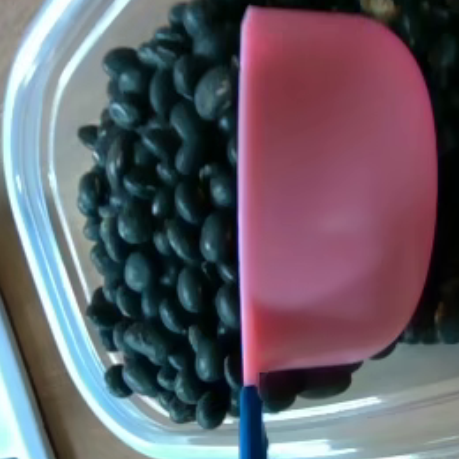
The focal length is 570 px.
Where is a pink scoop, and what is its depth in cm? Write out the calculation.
Pixel: (331, 189)
Opposite edges: (239, 198), (436, 198)
Apparent size = 436 - 239 = 197 px
Real size: about 3.5 cm
Distance from the camera = focal length * real size / apparent size = 570 * 3.5 / 197 = 10.1 cm
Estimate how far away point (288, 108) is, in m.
0.094
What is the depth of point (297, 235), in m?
0.096
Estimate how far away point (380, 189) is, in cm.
9.8
